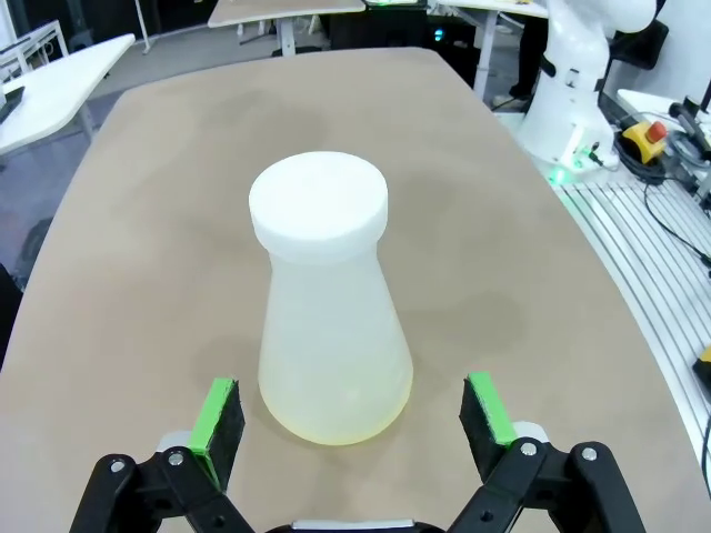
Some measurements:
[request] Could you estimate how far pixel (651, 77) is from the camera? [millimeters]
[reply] roughly 1891 mm
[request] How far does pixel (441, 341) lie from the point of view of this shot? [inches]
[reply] roughly 12 in
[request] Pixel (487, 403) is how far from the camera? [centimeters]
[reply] roughly 12 cm
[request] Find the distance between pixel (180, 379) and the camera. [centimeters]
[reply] roughly 27 cm
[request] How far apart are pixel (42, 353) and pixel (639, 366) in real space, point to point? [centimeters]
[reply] roughly 52 cm
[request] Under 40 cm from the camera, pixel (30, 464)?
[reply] yes
